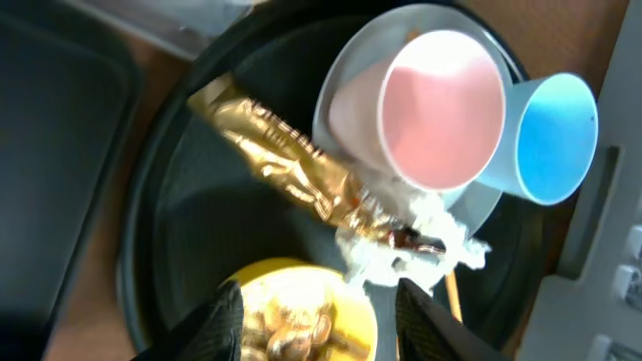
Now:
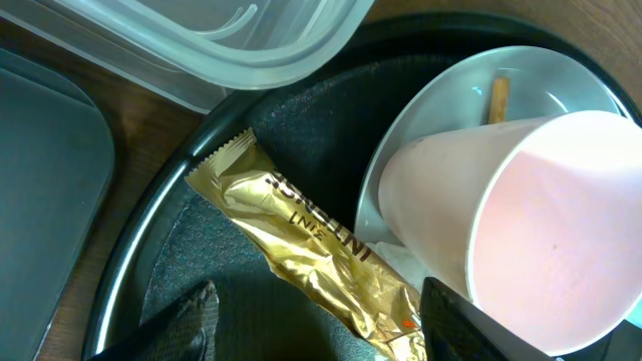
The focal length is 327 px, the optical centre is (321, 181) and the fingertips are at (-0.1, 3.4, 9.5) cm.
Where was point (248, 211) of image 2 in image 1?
[233, 128]
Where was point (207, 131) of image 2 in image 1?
[197, 71]
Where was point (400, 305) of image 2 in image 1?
[349, 188]
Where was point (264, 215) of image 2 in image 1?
[245, 131]
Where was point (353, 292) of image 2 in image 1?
[315, 186]
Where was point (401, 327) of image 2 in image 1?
[351, 204]
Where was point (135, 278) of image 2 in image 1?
[149, 192]
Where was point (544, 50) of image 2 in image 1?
[440, 7]
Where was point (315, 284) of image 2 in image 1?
[287, 184]
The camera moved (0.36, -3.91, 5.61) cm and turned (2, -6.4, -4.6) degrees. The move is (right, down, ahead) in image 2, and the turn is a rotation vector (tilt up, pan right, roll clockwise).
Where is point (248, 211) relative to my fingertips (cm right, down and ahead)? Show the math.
In image 1: (233, 128)
Lens distortion: small
Corrected for the turn = (233, 128) rotated by (-2, 6.4, 4.6) degrees = (275, 135)
Shift in y = 135 - 211 = -76 px
Pixels from centre = 135 - 181 = -46 px
Depth = (focal length * move down - pixels from centre * move ahead) / shift = (327 * (-3.91) - (-46) * 5.61) / (-76) = (-1278.57 - (-258.06)) / (-76) = -1020.51 / (-76) = 13.4 cm
Right of the camera = (x - centre x) * depth / focal length = (248 - 321) * 13.4 / 327 = -3.0 cm
Down from the camera = (y - centre y) * depth / focal length = (211 - 181) * 13.4 / 327 = 1.2 cm
Offset = (right, down, depth) - fingertips = (-3.0, 1.2, 13.4) - (-0.1, 3.4, 9.5) = (-2.9, -2.2, 3.9) cm
Would the fingertips close on that exact spot? no
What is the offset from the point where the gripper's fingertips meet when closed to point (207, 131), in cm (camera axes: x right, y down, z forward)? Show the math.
In image 1: (197, 71)
Lens distortion: small
Corrected for the turn = (197, 71) rotated by (-2, 6.4, 4.6) degrees = (247, 79)
Shift in y = 79 - 131 = -52 px
Pixels from centre = 79 - 181 = -102 px
Depth = (focal length * move down - pixels from centre * move ahead) / shift = (327 * (-3.91) - (-102) * 5.61) / (-52) = (-1278.57 - (-572.22)) / (-52) = -706.35 / (-52) = 13.6 cm
Right of the camera = (x - centre x) * depth / focal length = (207 - 321) * 13.6 / 327 = -4.7 cm
Down from the camera = (y - centre y) * depth / focal length = (131 - 181) * 13.6 / 327 = -2.1 cm
Offset = (right, down, depth) - fingertips = (-4.7, -2.1, 13.6) - (-0.1, 3.4, 9.5) = (-4.6, -5.5, 4.1) cm
Would the fingertips close on that exact spot? no
